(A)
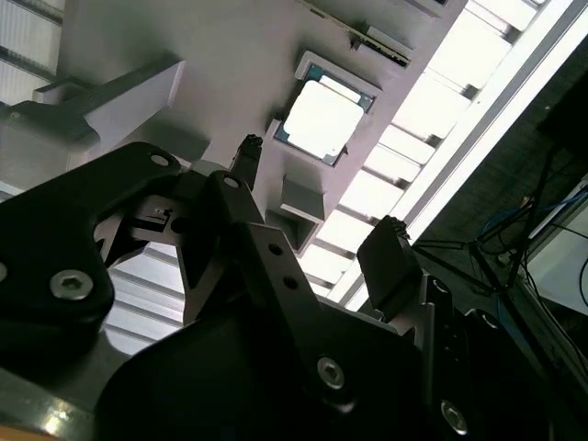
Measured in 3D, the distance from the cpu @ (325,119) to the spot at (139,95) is 11.3 cm.
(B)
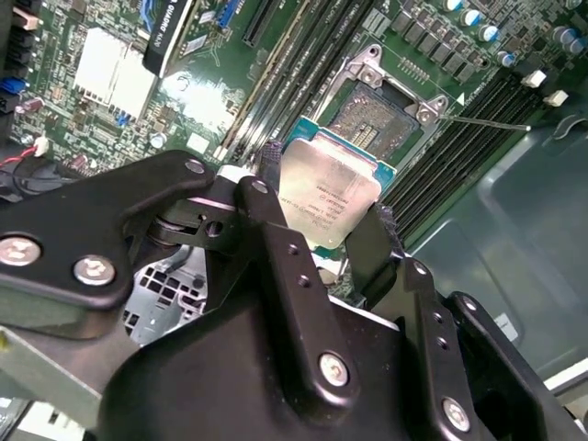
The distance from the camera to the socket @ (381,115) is 24.2 cm.
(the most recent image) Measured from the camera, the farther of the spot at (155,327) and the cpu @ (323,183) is the spot at (155,327).
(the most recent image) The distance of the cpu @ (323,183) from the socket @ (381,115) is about 12.2 cm.
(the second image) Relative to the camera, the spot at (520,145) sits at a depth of 24.9 cm.
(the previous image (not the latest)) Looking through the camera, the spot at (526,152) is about 113.7 cm away.
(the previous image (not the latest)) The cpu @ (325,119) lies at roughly 23.9 cm from the camera.
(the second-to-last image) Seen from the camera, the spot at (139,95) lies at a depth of 18.6 cm.
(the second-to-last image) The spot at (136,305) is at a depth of 36.8 cm.
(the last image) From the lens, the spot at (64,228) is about 6.5 cm away.
